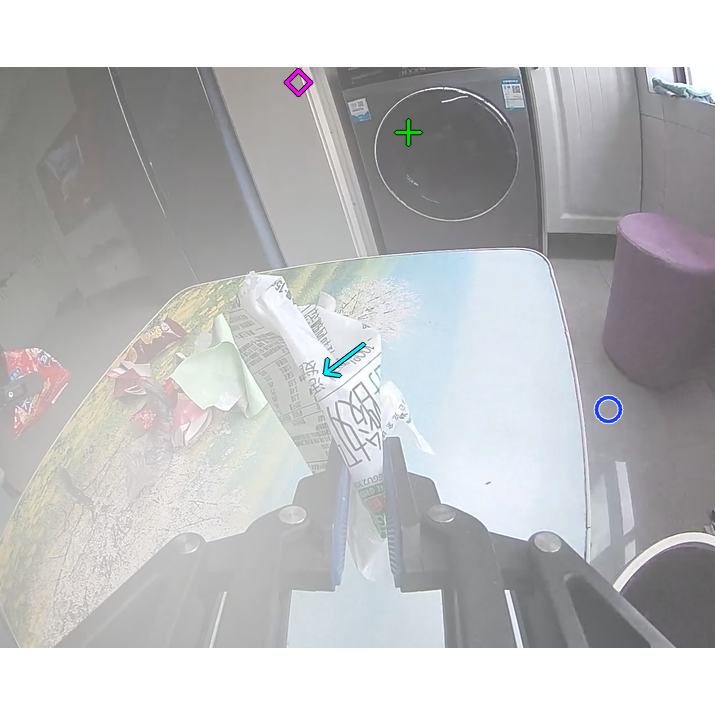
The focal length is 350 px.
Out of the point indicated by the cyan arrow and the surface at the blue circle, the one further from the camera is the surface at the blue circle.
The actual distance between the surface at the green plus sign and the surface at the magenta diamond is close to 399mm.
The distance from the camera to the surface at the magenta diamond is 843mm.
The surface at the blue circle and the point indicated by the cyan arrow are 802mm apart.
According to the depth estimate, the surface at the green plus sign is 948mm from the camera.
